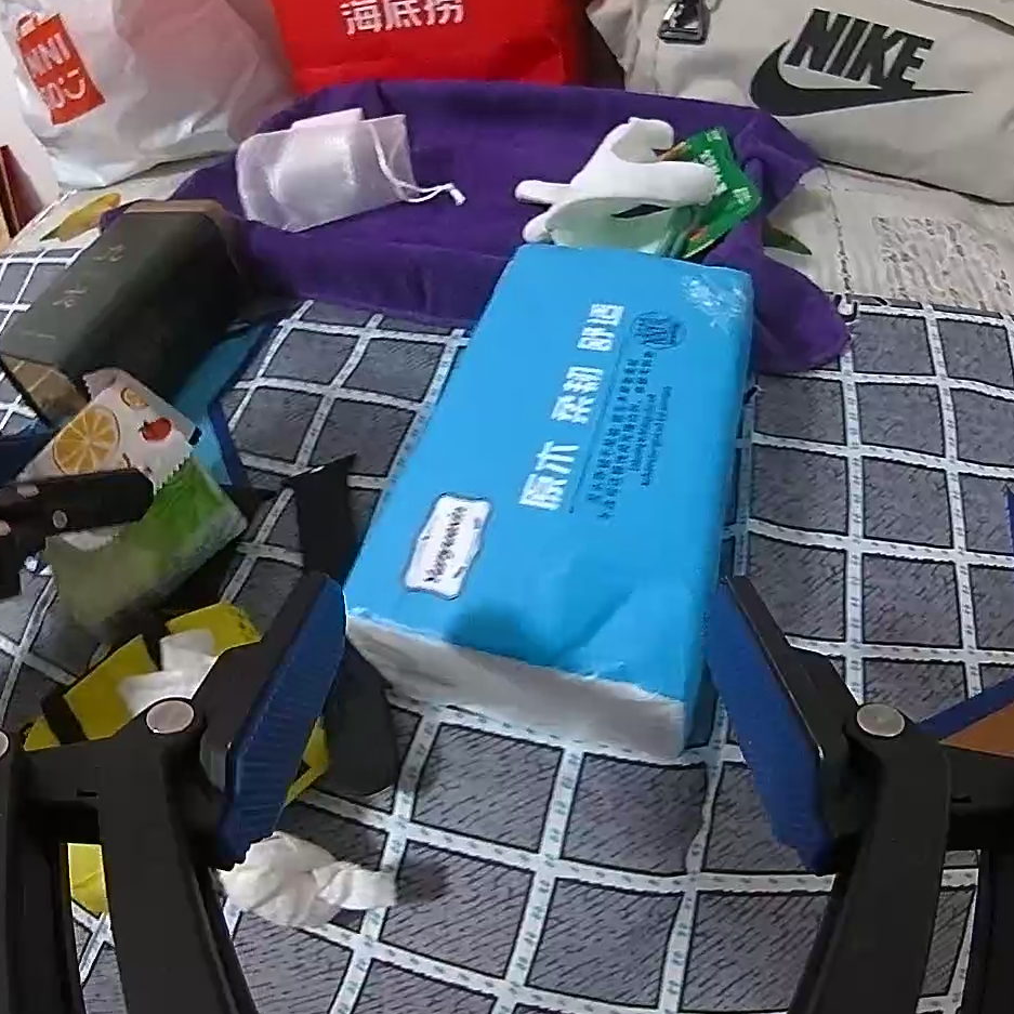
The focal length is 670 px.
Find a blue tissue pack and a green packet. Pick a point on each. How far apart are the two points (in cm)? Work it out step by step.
Blue tissue pack: at (538, 564), depth: about 15.3 cm
Green packet: at (736, 197), depth: about 29.5 cm
Difference across the image: about 16.9 cm
Depth difference = 29.5 - 15.3 = 14.2 cm
Straight-line distance = sqrt(difference across the image^2 + depth difference^2) = sqrt(16.9^2 + 14.2^2) = 22.1 cm
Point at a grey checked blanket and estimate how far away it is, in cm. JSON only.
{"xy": [597, 916], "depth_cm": 13.9}
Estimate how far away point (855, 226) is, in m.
0.333
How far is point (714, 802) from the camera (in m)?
0.152
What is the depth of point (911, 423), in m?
0.232
